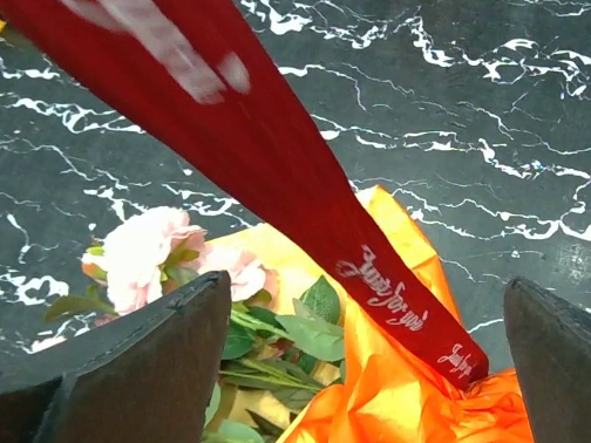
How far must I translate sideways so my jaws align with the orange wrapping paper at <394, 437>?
1.4 centimetres right.

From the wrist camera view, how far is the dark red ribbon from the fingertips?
10.1 centimetres.

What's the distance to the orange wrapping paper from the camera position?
26.7 centimetres.

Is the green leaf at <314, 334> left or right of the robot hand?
Left.

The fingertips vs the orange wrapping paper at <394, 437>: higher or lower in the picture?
Higher.

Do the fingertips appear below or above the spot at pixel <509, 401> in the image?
Above.

